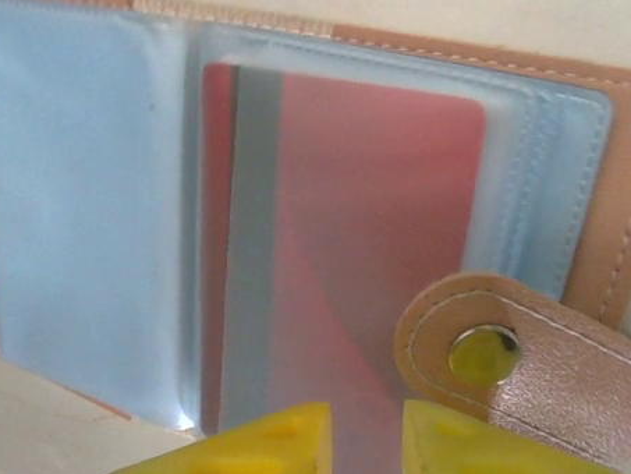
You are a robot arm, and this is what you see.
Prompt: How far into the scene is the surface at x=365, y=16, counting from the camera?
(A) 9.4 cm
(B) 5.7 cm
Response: A

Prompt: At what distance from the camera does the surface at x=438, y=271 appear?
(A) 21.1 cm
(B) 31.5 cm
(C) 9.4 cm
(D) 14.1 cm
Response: C

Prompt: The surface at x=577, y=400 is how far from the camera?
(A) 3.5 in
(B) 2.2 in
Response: A

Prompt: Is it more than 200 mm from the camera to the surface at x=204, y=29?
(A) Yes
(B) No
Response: B

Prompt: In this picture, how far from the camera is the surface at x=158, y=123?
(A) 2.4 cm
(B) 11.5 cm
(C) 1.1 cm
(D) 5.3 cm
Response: B

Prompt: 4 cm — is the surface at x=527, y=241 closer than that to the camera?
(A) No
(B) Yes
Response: A

